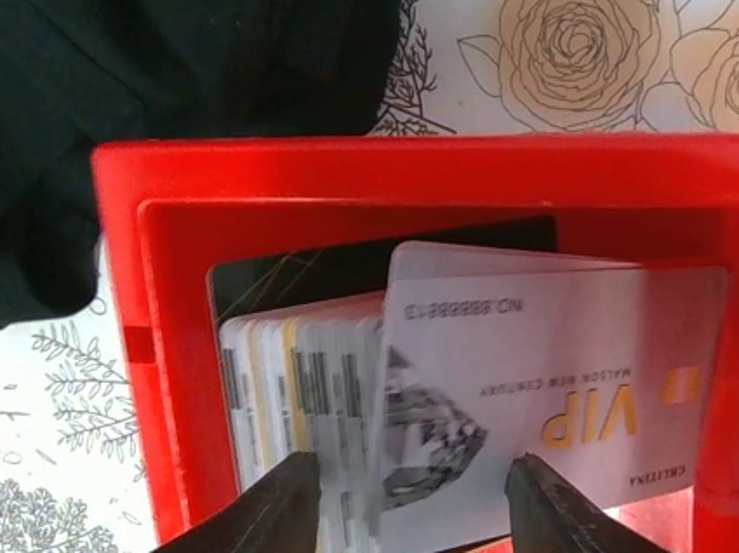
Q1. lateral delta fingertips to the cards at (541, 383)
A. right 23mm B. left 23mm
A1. A

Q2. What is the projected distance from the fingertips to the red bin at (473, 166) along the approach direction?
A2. 13mm

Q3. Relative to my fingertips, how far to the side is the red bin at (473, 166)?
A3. Right 9mm

